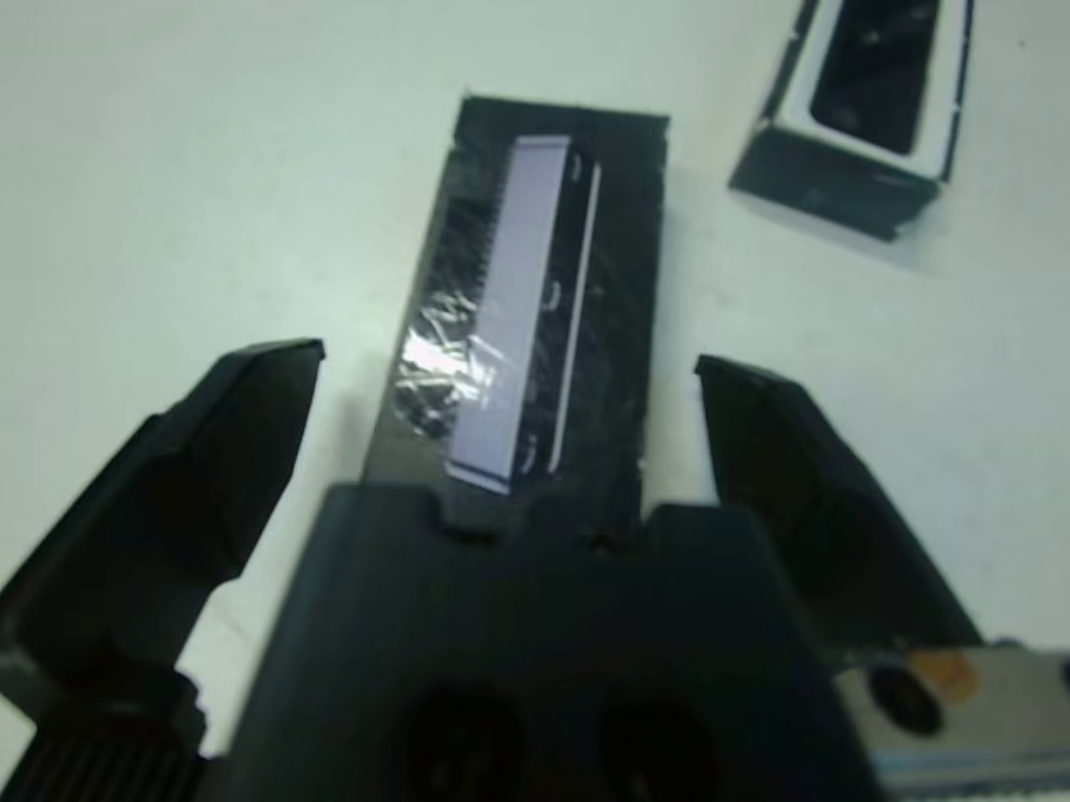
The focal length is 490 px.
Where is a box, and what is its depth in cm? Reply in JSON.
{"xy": [873, 104], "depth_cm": 14.0}
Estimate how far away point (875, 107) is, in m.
0.14
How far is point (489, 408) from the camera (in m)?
0.11
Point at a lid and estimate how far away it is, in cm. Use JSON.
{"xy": [534, 314], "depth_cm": 11.4}
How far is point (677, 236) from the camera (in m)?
0.15
